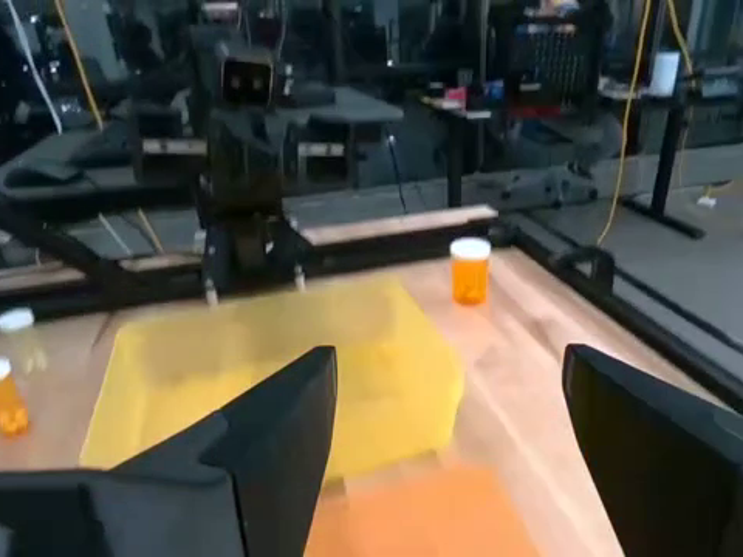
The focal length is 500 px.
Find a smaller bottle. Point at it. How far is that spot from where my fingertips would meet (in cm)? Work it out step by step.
Where the fingertips would meet: pixel (459, 362), depth ≈ 10.9 cm
Smaller bottle: pixel (16, 322), depth ≈ 45.8 cm
Forward = object depth - fingertip depth = 45.8 - 10.9 = 34.9 cm
Right of the fingertips ≈ -37.4 cm
Down from the fingertips ≈ 2.4 cm
Total distance = sqrt(forward^2 + right^2 + down^2) = sqrt(34.9^2 + (-37.4)^2 + 2.4^2) = 51.2 cm
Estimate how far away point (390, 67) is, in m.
3.384
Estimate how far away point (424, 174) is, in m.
3.568
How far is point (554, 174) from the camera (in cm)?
341.8
